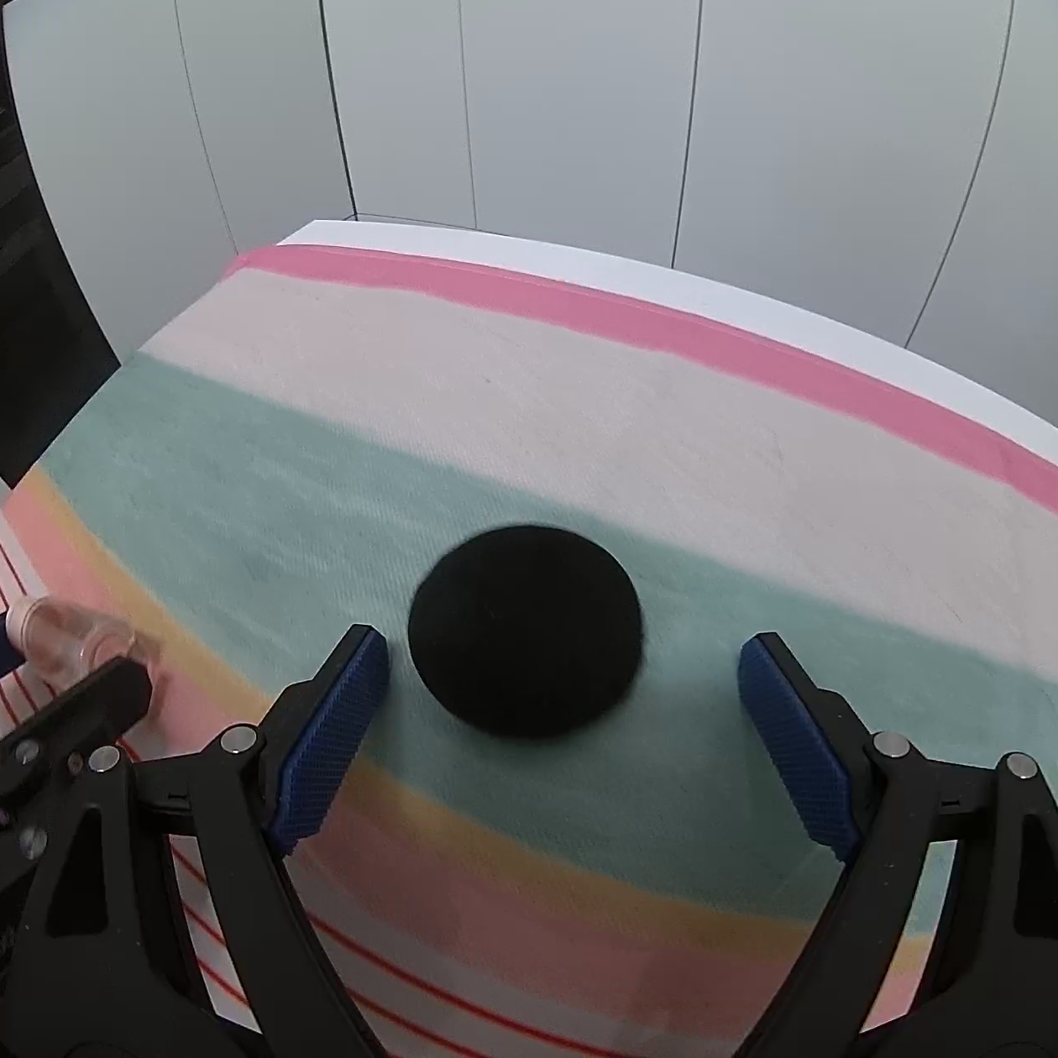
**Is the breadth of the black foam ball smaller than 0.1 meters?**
yep

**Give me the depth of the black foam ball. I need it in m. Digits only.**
0.113

